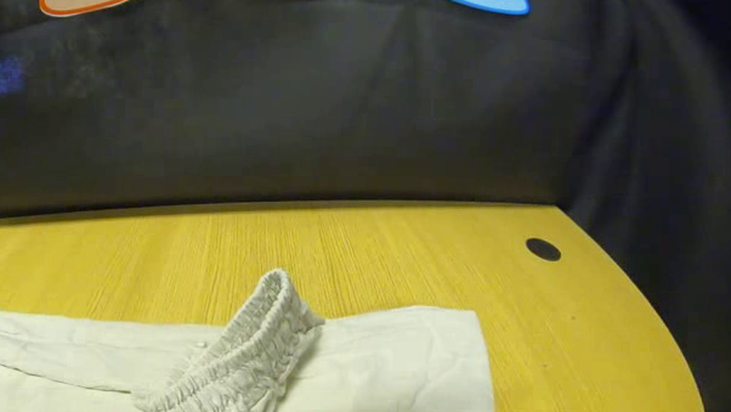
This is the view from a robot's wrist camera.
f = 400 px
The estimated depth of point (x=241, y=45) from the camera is 436 millimeters.
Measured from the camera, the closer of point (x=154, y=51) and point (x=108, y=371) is point (x=108, y=371).
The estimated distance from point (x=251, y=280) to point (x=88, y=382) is 214 millimeters.
